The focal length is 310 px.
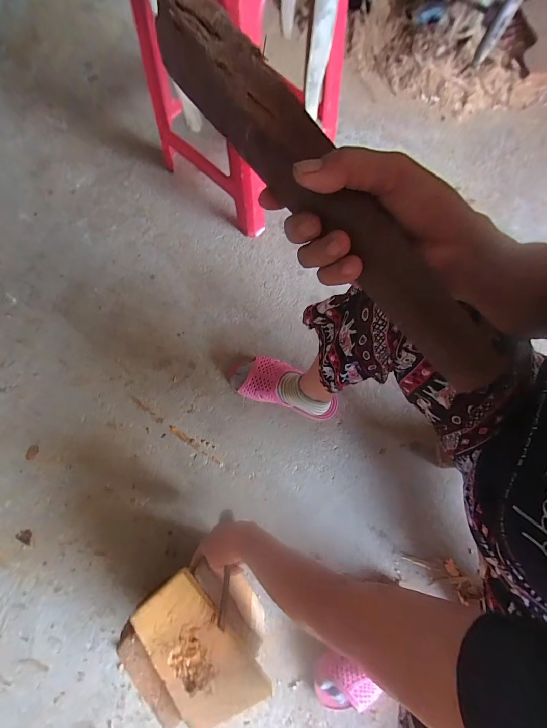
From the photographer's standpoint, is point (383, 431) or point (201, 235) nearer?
point (383, 431)

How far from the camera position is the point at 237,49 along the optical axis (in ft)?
0.696

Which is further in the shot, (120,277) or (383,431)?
(120,277)

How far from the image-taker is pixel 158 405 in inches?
28.38

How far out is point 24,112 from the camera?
0.984 meters

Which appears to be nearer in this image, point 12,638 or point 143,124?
point 12,638

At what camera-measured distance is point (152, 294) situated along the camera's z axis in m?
0.792

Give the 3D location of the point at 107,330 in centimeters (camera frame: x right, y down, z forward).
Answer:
(-40.2, -7.7, 76.4)

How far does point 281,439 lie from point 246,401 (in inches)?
4.72

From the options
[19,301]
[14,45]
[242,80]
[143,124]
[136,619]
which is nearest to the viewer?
[242,80]

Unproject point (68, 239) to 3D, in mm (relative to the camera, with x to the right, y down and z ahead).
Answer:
(-546, -327, 850)

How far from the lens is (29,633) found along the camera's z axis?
0.599 meters

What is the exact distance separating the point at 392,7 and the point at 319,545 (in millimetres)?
1550

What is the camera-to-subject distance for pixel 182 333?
77.2 cm

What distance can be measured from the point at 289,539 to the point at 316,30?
921mm

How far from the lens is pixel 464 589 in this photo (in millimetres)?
622

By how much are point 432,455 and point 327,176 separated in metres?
0.689

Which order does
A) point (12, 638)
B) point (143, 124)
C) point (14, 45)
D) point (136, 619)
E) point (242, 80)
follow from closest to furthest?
1. point (242, 80)
2. point (136, 619)
3. point (12, 638)
4. point (143, 124)
5. point (14, 45)

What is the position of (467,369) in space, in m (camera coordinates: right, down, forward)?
(0.118, 0.004, 0.186)

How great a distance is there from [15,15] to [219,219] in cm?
110.5

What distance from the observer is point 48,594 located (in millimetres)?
615

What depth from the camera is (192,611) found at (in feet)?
1.543

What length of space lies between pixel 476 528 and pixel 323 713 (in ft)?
1.801
